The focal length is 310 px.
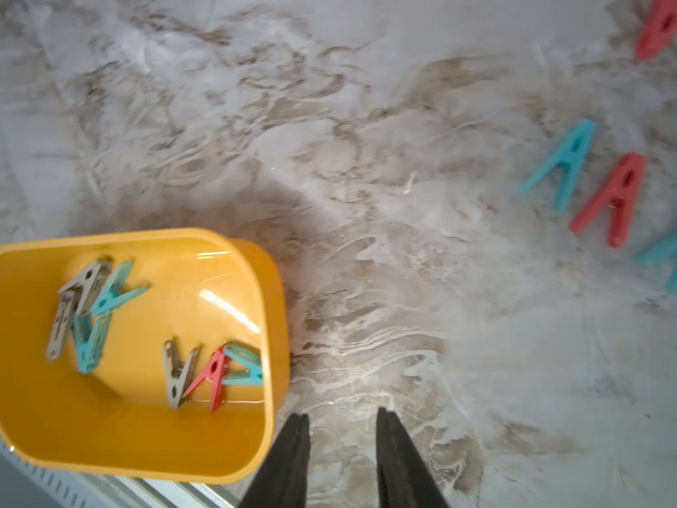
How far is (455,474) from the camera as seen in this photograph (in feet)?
0.798

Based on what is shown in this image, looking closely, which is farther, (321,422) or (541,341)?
(321,422)

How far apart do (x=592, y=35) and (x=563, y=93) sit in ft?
0.118

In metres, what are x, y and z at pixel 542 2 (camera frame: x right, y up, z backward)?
(0.136, 0.155, -0.202)

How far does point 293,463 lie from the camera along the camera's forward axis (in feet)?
0.239

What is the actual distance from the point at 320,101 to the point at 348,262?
0.119 metres

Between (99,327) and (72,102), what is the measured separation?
7.65 inches

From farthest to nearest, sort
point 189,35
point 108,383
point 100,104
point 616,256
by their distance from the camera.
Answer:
point 108,383 > point 100,104 > point 189,35 > point 616,256

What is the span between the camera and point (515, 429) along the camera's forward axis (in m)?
0.231

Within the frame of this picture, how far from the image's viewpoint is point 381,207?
237mm

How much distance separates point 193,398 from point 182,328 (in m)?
0.060

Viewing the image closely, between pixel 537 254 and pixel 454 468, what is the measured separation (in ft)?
0.551

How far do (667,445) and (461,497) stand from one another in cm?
14.7

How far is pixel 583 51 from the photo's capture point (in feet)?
0.654

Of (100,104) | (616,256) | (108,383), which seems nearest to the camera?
(616,256)

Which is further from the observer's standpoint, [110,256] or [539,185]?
[110,256]

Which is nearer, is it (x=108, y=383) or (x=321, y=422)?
(x=321, y=422)

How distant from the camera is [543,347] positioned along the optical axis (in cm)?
22.1

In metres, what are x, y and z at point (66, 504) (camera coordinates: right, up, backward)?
(-0.289, -0.248, -0.332)

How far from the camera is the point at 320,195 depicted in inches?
9.68

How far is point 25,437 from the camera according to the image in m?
0.254

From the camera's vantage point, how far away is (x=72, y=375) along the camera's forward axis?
0.981 feet

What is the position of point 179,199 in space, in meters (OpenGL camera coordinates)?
(-0.140, 0.044, -0.273)
